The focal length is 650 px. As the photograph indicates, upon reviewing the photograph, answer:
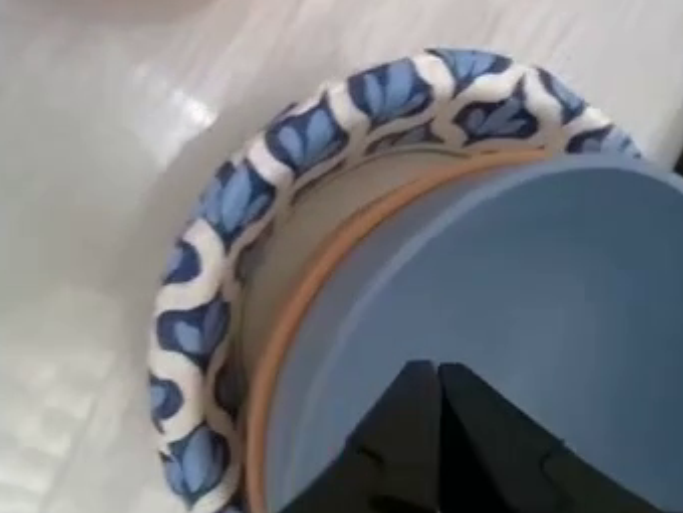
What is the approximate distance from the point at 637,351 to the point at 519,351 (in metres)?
0.04

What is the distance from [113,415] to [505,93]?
16.0 centimetres

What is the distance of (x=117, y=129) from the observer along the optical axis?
208 millimetres

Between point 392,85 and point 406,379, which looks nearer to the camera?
point 406,379

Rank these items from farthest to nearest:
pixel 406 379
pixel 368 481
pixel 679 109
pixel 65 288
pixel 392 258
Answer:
pixel 679 109
pixel 65 288
pixel 392 258
pixel 406 379
pixel 368 481

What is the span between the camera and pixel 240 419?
0.19 metres

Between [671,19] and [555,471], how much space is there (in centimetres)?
27.3

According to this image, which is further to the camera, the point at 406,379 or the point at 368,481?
the point at 406,379

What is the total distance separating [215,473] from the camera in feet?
0.59

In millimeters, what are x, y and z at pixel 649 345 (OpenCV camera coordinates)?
(98, 28, 204)

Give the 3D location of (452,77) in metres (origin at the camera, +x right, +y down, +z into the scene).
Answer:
(0.030, -0.048, 0.179)

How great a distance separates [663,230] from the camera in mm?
180

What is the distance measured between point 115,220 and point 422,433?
16.0 cm

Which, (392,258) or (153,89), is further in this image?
(153,89)

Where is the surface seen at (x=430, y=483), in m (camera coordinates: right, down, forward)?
(0.009, 0.023, 0.065)

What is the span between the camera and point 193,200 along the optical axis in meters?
0.22

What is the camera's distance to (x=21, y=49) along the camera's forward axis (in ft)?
0.64

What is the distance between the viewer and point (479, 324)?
0.21 meters

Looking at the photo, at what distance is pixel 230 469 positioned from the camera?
0.18 meters

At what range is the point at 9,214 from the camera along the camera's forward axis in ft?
0.65

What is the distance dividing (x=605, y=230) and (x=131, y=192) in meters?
0.14

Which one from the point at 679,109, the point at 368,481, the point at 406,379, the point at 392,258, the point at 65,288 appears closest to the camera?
the point at 368,481

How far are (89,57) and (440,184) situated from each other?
0.12 metres
